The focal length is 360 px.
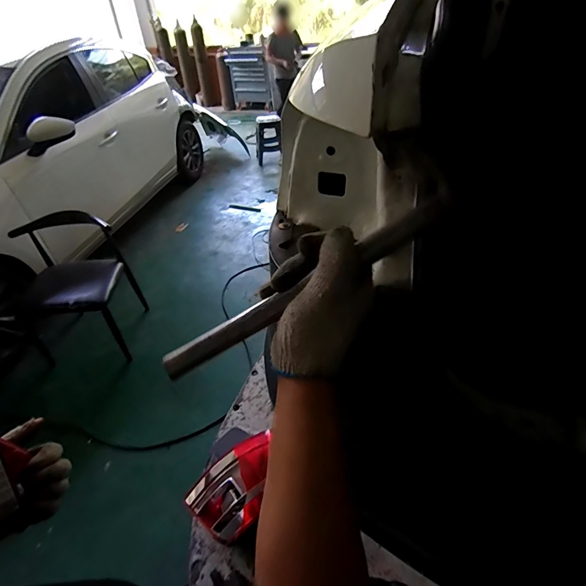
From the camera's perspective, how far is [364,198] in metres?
0.504

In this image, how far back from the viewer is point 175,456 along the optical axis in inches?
63.10

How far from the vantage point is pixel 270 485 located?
13.40 inches

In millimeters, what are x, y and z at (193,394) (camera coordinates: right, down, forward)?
(-475, 487, 1720)

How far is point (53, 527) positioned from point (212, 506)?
0.950 m

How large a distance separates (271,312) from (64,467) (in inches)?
17.27

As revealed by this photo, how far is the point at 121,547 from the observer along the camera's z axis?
1431mm

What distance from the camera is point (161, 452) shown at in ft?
5.305

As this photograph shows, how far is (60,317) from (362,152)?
2345 mm

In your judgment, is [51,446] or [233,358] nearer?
[51,446]

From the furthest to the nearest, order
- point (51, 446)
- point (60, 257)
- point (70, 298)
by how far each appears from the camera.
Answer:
point (60, 257) → point (70, 298) → point (51, 446)

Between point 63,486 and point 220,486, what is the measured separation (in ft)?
1.516

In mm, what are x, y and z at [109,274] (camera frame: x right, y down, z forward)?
(-989, -101, 1931)

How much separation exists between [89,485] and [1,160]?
178.2 cm

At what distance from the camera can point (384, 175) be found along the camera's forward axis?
380 millimetres

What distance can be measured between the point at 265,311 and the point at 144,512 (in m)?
1.595

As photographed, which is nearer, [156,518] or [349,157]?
[349,157]

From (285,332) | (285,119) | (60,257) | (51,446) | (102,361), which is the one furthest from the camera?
(60,257)

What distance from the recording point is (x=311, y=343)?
11.67 inches

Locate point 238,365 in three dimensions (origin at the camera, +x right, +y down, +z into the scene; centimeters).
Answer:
(-27.0, 35.7, 176.2)

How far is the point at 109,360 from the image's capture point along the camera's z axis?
209.7 cm

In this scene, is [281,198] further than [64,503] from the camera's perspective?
No

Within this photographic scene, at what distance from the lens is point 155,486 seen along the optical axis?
1.544m
